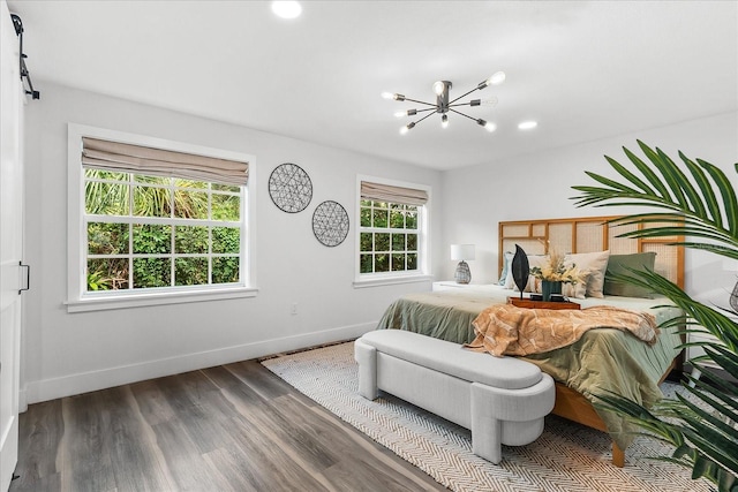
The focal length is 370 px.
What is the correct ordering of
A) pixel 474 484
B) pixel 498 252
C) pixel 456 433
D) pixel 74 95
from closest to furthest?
pixel 474 484 → pixel 456 433 → pixel 74 95 → pixel 498 252

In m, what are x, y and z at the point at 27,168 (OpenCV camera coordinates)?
(-2.46, -0.55, 2.68)

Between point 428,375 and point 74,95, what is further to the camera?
point 74,95

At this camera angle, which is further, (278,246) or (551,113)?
(278,246)

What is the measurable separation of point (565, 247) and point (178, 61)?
4.17 meters

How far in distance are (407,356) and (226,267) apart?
2.20 meters

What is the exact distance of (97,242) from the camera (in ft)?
10.2

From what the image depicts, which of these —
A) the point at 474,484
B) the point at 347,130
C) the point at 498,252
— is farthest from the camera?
the point at 498,252

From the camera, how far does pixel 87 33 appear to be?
2.14 meters

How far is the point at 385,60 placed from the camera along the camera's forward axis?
7.87ft

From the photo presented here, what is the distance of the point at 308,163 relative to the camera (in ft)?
13.8

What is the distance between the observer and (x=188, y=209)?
3.56 metres

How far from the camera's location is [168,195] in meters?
3.44

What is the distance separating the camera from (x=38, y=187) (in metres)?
2.73

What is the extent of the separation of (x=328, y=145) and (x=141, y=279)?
2377mm

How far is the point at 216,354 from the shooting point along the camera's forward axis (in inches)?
139

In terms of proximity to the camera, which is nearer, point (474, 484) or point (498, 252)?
point (474, 484)

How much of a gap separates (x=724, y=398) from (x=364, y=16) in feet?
6.83

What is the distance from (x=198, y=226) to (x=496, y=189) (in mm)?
3696

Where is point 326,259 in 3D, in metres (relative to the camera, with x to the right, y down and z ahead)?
(-0.50, 0.16, 4.40)

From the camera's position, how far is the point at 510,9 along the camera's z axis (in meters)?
1.89

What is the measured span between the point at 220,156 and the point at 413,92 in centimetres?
192

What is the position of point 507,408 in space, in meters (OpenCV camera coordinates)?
(0.72, 0.85, 1.94)
